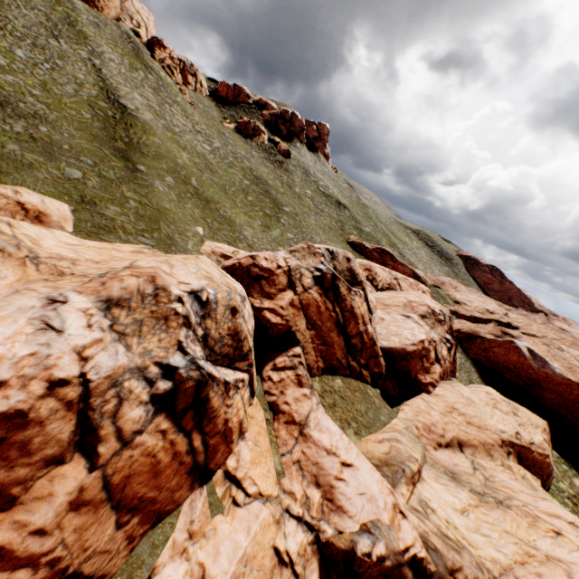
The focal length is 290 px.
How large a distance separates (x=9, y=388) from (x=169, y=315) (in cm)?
536

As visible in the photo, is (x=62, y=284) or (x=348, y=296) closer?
(x=62, y=284)

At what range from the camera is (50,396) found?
8750mm

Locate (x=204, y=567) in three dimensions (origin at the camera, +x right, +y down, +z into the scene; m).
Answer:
(-3.20, 10.51, 10.94)

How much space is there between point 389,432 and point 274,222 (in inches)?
1107

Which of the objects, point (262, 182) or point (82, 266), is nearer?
point (82, 266)

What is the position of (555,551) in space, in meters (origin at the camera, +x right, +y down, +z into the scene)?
(15.24, 14.98, 16.56)

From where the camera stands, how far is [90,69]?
33594 mm

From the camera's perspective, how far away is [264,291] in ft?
73.7

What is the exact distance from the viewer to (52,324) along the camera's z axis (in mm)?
9625

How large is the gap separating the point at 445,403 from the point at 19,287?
31552 mm

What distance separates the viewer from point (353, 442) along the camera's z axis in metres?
20.0

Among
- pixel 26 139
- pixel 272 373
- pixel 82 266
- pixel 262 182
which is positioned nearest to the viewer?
pixel 82 266

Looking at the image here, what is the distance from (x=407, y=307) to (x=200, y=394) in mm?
28393

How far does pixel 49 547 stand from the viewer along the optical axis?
812 centimetres

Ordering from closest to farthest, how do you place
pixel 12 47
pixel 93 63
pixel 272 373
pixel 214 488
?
pixel 214 488, pixel 272 373, pixel 12 47, pixel 93 63

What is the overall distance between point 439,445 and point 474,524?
629cm

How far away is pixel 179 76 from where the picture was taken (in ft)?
169

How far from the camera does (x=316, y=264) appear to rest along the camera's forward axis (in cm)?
2541

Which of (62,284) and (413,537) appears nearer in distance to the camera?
(62,284)

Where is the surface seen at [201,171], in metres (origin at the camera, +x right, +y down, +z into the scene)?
(-11.01, -14.73, 36.12)

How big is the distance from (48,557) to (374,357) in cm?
2340

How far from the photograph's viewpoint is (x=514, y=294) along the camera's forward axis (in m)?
78.9
